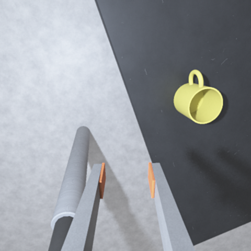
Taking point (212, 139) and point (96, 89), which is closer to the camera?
point (212, 139)

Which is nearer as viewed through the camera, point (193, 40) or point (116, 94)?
point (193, 40)

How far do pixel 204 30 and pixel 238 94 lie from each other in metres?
0.20

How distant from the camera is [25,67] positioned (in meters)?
1.07

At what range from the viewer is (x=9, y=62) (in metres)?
1.05

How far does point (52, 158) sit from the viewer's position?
50.37 inches

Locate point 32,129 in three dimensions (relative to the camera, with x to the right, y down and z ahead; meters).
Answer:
(-0.594, 0.025, 1.195)

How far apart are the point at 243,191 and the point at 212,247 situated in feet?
5.32

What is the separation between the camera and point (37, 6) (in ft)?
3.24

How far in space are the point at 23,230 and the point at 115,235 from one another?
0.73 meters

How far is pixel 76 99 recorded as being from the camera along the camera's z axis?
3.845ft

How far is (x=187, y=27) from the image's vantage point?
43.7cm

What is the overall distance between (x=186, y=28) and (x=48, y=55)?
2.873 ft

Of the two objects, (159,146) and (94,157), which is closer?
(159,146)

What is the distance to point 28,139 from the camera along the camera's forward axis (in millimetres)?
1214

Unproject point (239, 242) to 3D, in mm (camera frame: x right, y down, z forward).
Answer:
(1167, 1199, 1881)

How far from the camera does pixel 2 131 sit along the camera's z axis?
3.844 ft

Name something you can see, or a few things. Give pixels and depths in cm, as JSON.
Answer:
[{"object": "mug", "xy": [200, 102], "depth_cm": 50.1}]
